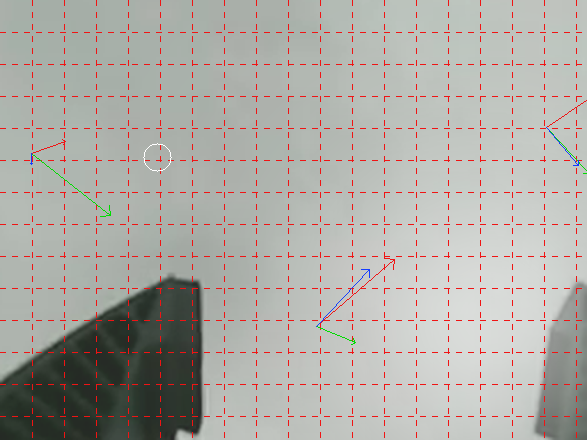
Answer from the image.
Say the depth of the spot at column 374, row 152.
Roughly 19 centimeters
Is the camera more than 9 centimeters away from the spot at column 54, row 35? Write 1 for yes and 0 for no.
1
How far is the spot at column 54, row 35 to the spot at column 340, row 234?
Roughly 7 centimeters
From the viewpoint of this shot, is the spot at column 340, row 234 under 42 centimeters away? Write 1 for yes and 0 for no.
1
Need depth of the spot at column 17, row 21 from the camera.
Roughly 19 centimeters
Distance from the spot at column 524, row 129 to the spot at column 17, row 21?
Roughly 9 centimeters
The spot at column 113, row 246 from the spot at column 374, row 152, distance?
Roughly 5 centimeters
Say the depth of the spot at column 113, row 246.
Roughly 20 centimeters
